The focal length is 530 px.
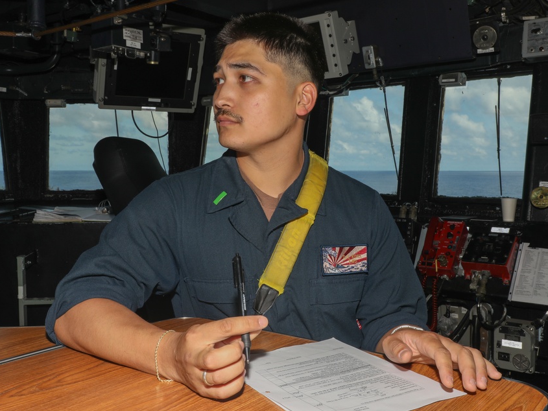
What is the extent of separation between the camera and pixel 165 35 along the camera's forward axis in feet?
12.5

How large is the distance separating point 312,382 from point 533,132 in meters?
2.85

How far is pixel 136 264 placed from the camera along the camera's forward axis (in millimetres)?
1286

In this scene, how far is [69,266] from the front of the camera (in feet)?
10.9

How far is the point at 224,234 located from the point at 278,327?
283 millimetres

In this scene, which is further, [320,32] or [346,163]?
[346,163]

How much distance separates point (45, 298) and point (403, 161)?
2.53 metres

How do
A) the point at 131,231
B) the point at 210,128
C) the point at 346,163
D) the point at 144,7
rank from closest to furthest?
the point at 131,231 → the point at 144,7 → the point at 346,163 → the point at 210,128

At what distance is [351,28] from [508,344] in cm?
220

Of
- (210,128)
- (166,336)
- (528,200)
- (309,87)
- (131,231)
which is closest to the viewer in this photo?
(166,336)

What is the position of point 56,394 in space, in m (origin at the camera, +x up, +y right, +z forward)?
(-0.30, -0.34, 0.84)

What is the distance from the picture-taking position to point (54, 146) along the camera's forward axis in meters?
5.08

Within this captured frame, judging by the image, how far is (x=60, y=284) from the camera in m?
1.13

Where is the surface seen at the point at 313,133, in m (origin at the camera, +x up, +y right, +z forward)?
(0.57, 0.31, 4.24)

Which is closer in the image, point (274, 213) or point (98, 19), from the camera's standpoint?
point (274, 213)

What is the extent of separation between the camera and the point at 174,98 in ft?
14.2

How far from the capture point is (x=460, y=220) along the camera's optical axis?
3.22 meters

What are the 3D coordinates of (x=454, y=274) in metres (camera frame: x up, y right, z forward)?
(-0.40, 1.04, 3.09)

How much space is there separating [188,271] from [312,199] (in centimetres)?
39

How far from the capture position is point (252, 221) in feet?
4.74

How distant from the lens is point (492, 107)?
349 cm

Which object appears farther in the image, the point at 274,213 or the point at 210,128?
the point at 210,128

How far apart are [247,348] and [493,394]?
41 centimetres
